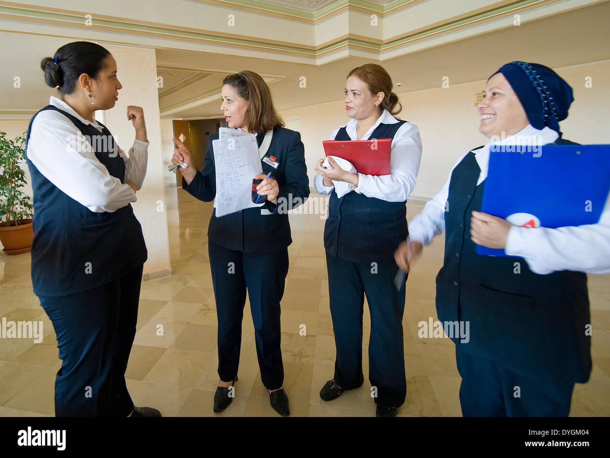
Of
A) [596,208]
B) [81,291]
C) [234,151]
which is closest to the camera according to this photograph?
[596,208]

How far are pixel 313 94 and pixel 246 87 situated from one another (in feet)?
27.4

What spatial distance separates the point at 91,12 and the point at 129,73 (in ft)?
2.05

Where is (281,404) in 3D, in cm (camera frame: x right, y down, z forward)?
(-14, 103, 207)

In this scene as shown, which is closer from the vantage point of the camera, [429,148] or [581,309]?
[581,309]

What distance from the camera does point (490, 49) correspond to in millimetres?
5252

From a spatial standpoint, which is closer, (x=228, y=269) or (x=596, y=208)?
(x=596, y=208)

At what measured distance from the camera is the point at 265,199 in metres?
1.82

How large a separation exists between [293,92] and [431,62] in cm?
399

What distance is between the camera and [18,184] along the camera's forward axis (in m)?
5.62

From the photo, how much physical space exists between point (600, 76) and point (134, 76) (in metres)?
7.76

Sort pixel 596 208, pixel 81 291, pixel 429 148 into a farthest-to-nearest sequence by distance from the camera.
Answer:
pixel 429 148
pixel 81 291
pixel 596 208

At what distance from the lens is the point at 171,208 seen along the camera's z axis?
9.75m

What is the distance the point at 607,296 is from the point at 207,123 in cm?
1449

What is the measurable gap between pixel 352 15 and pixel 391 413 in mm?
4980

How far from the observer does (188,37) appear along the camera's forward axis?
4298 millimetres

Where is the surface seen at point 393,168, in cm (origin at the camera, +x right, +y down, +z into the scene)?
(43, -30, 173)

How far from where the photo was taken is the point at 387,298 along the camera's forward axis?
1.85 metres

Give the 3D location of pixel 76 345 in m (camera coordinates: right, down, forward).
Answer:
(-0.92, 0.47, 1.42)

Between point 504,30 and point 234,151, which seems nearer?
point 234,151

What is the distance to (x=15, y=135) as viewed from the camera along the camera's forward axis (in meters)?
12.0

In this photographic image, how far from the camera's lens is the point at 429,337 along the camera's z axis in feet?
9.68

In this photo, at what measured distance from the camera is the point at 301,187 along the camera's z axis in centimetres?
191
